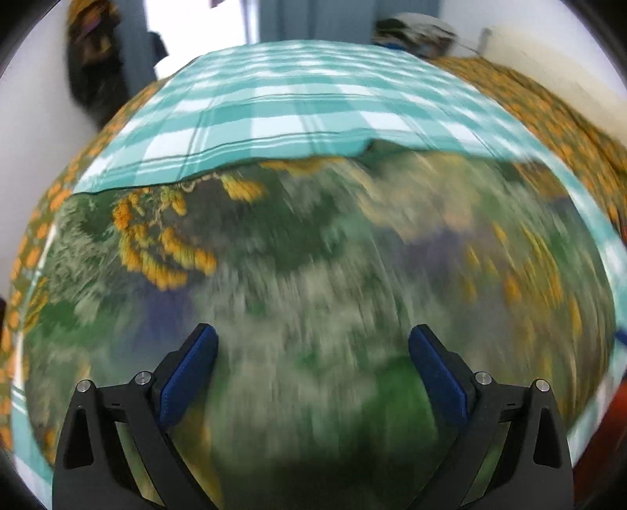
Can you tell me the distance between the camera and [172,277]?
0.491ft

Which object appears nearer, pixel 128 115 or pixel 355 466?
pixel 355 466

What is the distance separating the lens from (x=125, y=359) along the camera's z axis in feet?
0.370

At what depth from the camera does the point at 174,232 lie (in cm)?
17.2

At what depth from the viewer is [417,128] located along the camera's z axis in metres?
0.318

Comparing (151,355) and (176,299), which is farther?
(176,299)

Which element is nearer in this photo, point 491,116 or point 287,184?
point 287,184

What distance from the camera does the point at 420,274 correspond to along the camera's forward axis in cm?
14.9

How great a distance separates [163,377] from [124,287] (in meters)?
0.118

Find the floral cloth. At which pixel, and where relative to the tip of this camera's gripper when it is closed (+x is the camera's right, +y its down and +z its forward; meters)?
(274, 274), offset (-0.023, -0.026, 0.020)

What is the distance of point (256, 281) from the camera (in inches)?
5.84

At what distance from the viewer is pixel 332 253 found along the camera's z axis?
0.161m

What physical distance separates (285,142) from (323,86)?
27.3 centimetres

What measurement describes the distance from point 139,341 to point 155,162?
0.841 feet

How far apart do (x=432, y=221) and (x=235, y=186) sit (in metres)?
0.172

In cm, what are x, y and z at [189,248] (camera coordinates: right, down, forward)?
(-9.0, -0.8, 16.3)

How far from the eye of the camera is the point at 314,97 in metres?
0.372

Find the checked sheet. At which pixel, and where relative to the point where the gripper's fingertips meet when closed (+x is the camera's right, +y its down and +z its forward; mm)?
(294,105), offset (-27, -292, 213)

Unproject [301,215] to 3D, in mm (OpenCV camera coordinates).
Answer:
(-7, -34, 182)
